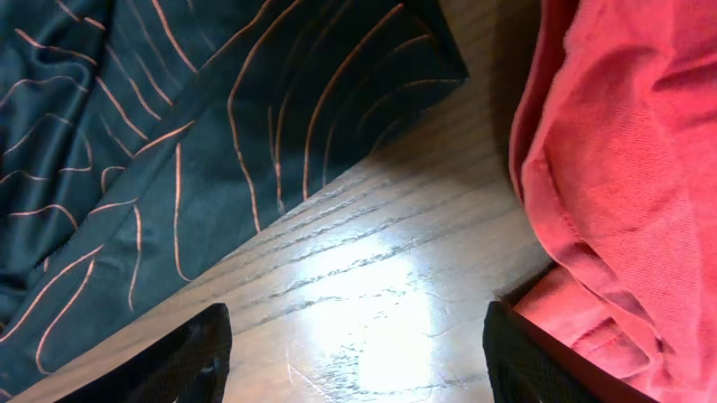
Query: Estimate how far the black garment located at (x=191, y=110) sits to the left or right of the gripper tips. (in cm)
Result: left by 5.9 cm
Query: Tool tip moves 2 cm along its heading. Still short of the red garment located at (x=613, y=147) afterwards? (Y/N)
Result: Y
Query: Seen from my wrist camera, is the red garment located at (x=613, y=147) above or below my line, and how far, in cm?
Result: up by 3.8 cm
Query: How much does the wrist need to advance for the fingertips to be even with the black garment located at (x=191, y=110), in cm?
Result: 5.9 cm
Query: Do you need to move left to be aligned with the red garment located at (x=613, y=147)? (Y/N)
Result: N
